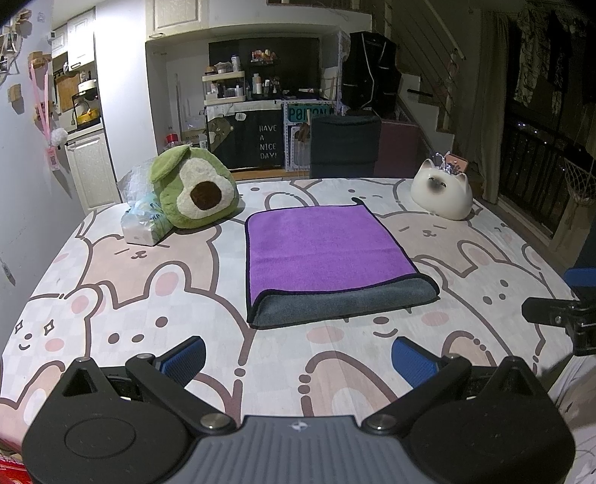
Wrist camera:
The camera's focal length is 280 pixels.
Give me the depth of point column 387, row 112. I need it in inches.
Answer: About 81.3 inches.
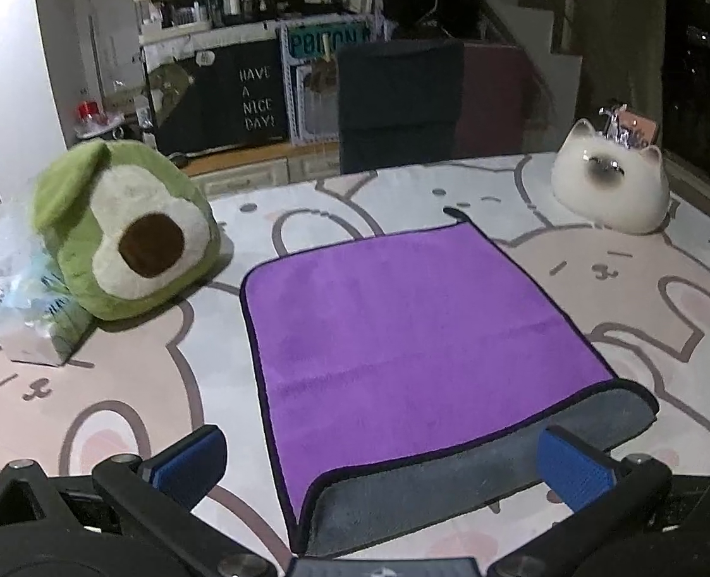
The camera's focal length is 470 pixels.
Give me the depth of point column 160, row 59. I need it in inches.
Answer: About 70.0 inches.
